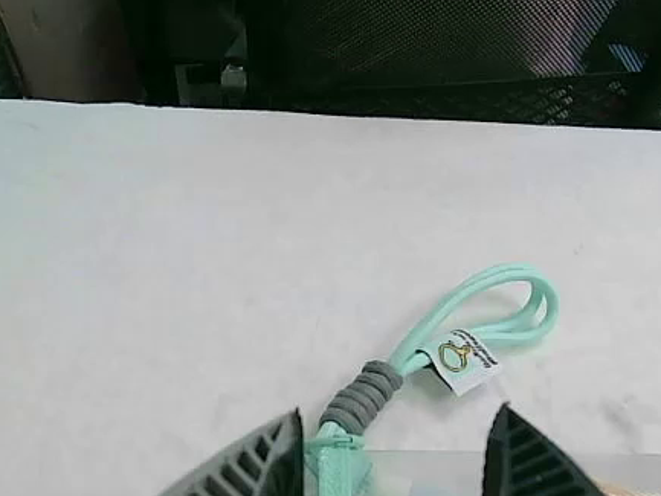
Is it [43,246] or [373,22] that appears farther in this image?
[373,22]

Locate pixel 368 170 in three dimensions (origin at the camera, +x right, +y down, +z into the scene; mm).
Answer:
(21, -43, 386)

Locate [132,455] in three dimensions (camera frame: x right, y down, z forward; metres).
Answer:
(-0.069, 0.072, 0.236)

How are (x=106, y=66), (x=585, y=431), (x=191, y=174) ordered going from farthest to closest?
(x=106, y=66), (x=191, y=174), (x=585, y=431)

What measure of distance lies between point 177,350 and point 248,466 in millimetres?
171

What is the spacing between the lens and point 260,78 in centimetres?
76.8

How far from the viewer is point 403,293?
30.4 cm

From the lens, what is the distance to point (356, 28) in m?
0.71

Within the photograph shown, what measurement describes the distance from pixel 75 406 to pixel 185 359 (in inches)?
1.71

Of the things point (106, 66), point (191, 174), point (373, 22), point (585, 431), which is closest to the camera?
point (585, 431)

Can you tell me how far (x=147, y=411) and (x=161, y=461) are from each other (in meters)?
0.02

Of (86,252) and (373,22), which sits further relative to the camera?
(373,22)

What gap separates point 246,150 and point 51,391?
0.19 metres

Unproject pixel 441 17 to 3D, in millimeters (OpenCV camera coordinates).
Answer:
(110, -226, 694)

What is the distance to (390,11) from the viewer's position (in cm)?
69.6

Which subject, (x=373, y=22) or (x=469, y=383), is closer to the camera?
(x=469, y=383)

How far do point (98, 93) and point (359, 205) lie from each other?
39.20 inches

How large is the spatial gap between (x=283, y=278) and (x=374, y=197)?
80 mm

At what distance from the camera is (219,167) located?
0.39 metres

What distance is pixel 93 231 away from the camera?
33.9 centimetres

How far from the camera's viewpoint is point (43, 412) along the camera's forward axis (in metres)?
0.25

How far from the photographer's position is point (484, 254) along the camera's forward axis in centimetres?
32.7

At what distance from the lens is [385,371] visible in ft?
0.82
